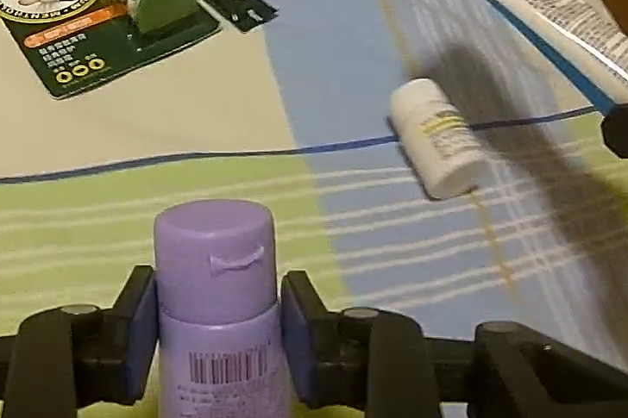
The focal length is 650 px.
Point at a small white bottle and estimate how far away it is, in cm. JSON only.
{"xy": [444, 151], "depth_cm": 23.9}
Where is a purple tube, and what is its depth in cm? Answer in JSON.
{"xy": [224, 384], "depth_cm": 13.1}
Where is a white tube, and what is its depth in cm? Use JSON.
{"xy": [583, 34], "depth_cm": 19.2}
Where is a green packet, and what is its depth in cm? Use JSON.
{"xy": [80, 38], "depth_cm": 28.2}
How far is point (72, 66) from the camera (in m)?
0.271
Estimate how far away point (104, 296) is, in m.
0.211
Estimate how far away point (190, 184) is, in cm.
24.3
